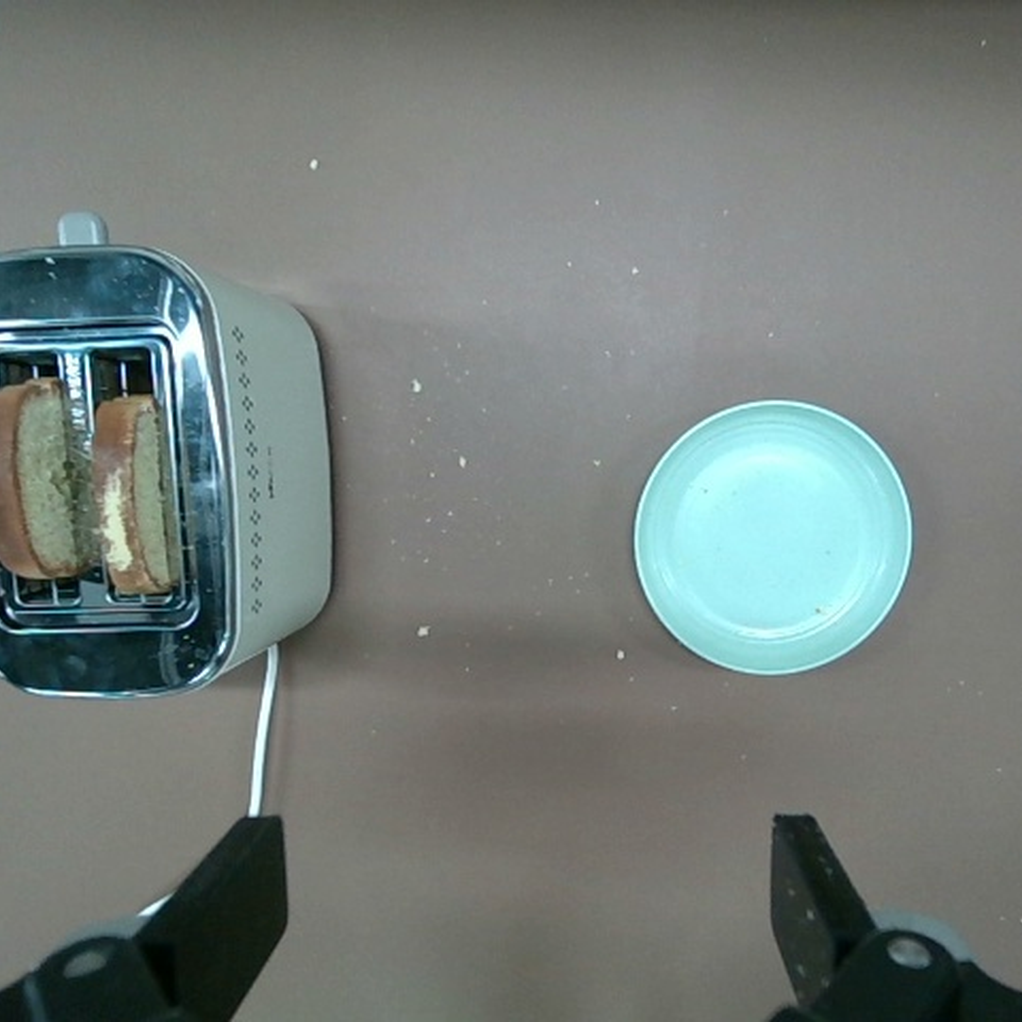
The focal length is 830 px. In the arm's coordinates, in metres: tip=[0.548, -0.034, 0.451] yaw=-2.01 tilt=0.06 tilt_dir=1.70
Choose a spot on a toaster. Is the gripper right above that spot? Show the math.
Toaster: pixel (116, 320)
Spot straight below the gripper: (604, 528)
Offset right in the image ≈ -0.249 m
Offset up in the image ≈ 0.139 m
Image right, in the arm's axes = (cos(yaw), sin(yaw)) = (cos(-2.01), sin(-2.01)) = (-0.425, -0.905)
Image up, in the arm's axes = (-sin(yaw), cos(yaw)) = (0.905, -0.425)
Move = offset right · image right + offset up · image up = -0.249 · (-0.425, -0.905) + 0.139 · (0.905, -0.425) = (0.232, 0.166) m
Goal = tip + move = (0.548, -0.034) + (0.232, 0.166) = (0.780, 0.132) m
Length of the move = √(0.232² + 0.166²) = 0.285 m
Lined up (within 0.02 m)? 0.285 ≥ 0.02, so no
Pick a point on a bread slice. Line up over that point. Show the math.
Bread slice: pixel (30, 488)
Spot straight below the gripper: (604, 528)
Offset right in the image ≈ -0.280 m
Offset up in the image ≈ 0.054 m
Image right, in the arm's axes = (cos(yaw), sin(yaw)) = (cos(-2.01), sin(-2.01)) = (-0.425, -0.905)
Image up, in the arm's axes = (-sin(yaw), cos(yaw)) = (0.905, -0.425)
Move = offset right · image right + offset up · image up = -0.280 · (-0.425, -0.905) + 0.054 · (0.905, -0.425) = (0.168, 0.230) m
Goal = tip + move = (0.548, -0.034) + (0.168, 0.230) = (0.716, 0.196) m
Length of the move = √(0.168² + 0.230²) = 0.285 m
Lined up already (within 0.02 m)? 0.285 ≥ 0.02, so no
